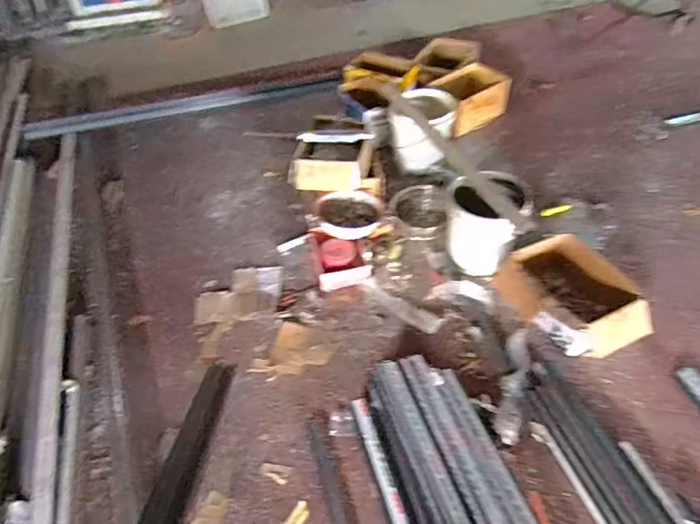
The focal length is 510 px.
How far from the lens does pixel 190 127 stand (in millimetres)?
2739

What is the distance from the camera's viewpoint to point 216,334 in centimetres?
186.8

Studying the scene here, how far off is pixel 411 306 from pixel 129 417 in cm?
103.8

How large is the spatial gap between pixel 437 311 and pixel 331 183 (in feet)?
2.207

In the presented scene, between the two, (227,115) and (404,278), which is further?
(227,115)

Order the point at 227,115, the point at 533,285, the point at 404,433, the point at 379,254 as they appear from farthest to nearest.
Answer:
the point at 227,115, the point at 379,254, the point at 533,285, the point at 404,433

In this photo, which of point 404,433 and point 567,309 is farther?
point 567,309

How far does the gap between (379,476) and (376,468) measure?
0.072 ft

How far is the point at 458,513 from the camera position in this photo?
131.1 centimetres

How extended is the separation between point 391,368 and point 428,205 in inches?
34.99

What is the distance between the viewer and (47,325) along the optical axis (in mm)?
1883

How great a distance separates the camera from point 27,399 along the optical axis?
165.7 cm

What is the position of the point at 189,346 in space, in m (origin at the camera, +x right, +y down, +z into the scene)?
(-0.583, 0.306, 1.840)

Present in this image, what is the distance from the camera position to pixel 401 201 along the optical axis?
2246 mm

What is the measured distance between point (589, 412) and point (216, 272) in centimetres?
144.8

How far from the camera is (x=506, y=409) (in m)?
1.586

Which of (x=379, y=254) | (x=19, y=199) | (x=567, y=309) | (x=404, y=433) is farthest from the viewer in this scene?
(x=19, y=199)

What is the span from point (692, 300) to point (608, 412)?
0.749 meters

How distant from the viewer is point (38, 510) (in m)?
1.424

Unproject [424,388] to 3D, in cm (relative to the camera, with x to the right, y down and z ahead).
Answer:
(22.7, 38.6, 154.7)

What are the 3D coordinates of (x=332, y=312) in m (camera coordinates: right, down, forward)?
(-0.064, 0.190, 1.921)

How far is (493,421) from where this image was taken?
1.557 metres

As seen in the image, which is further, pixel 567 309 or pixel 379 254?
pixel 379 254
